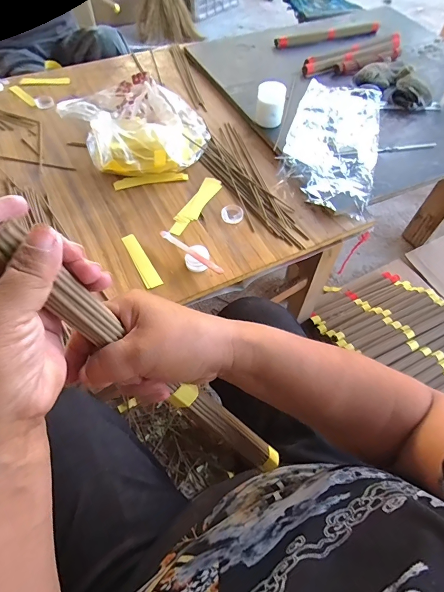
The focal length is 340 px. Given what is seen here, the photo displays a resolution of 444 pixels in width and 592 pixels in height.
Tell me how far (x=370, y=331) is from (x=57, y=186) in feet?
2.476

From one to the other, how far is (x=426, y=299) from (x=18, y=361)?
0.939m

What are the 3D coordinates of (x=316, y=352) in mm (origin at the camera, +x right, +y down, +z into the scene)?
(73, 44, 264)

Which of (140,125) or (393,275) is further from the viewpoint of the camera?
(393,275)

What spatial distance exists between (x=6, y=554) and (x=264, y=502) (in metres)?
0.170

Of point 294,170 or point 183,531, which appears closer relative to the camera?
point 183,531

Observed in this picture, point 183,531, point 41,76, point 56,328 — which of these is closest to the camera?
point 56,328

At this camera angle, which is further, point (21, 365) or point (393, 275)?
point (393, 275)

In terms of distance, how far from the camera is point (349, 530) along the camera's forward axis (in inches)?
7.79

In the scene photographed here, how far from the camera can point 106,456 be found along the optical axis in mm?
404

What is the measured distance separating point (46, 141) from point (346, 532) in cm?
78.5

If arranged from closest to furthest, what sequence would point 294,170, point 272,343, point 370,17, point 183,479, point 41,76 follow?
point 272,343 < point 294,170 < point 183,479 < point 41,76 < point 370,17

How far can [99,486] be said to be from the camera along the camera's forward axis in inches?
15.08

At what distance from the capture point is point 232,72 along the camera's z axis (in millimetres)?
870

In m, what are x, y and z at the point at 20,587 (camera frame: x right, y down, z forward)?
(-0.105, 0.152, 0.176)

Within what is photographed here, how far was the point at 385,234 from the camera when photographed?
3.822 feet

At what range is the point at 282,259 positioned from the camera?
546 millimetres

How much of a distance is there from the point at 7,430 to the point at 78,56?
1113 mm

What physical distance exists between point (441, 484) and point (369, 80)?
86.2 cm

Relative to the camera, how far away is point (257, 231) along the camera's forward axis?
572mm

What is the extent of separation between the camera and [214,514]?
343mm

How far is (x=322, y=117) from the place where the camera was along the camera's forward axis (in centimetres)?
69.2

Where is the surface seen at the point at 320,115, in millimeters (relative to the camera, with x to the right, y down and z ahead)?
(203, -369, 693)
